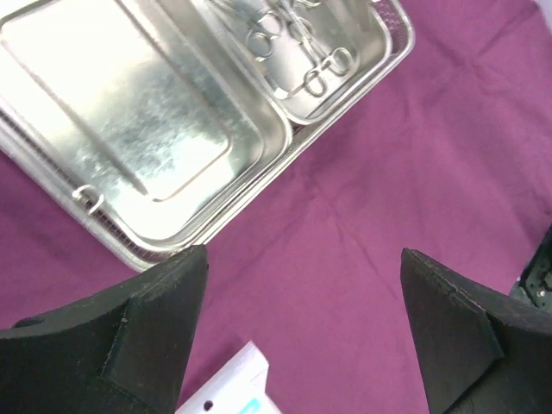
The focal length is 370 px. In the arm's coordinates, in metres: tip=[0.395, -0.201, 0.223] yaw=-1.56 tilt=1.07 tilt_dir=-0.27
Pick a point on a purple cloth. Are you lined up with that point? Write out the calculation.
Purple cloth: at (442, 172)
Where the gripper would land if lowered vertically: (201, 256)
Error right in the picture ≈ 0.301 m
Error up in the picture ≈ 0.109 m
Picture right, in the arm's axes = (cos(yaw), sin(yaw)) = (cos(-1.56), sin(-1.56)) = (0.011, -1.000)
Picture up, in the arm's axes = (-sin(yaw), cos(yaw)) = (1.000, 0.011)
Move = error right × picture right + error up × picture up = 0.301 × (0.011, -1.000) + 0.109 × (1.000, 0.011) = (0.112, -0.300) m
Target = tip + move = (0.395, -0.201) + (0.112, -0.300) = (0.507, -0.501) m
Length of the move = √(0.112² + (-0.300)²) = 0.320 m
Lined up (within 0.02 m)? 0.320 ≥ 0.02, so no
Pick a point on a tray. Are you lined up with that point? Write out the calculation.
Tray: at (102, 85)
Where the gripper would land if lowered vertically: (201, 256)
Error right in the picture ≈ -0.086 m
Error up in the picture ≈ 0.133 m
Picture right, in the arm's axes = (cos(yaw), sin(yaw)) = (cos(-1.56), sin(-1.56)) = (0.011, -1.000)
Picture up, in the arm's axes = (-sin(yaw), cos(yaw)) = (1.000, 0.011)
Move = error right × picture right + error up × picture up = -0.086 × (0.011, -1.000) + 0.133 × (1.000, 0.011) = (0.132, 0.087) m
Target = tip + move = (0.395, -0.201) + (0.132, 0.087) = (0.527, -0.114) m
Length of the move = √(0.132² + 0.087²) = 0.158 m
Lined up (within 0.02 m)? 0.158 ≥ 0.02, so no
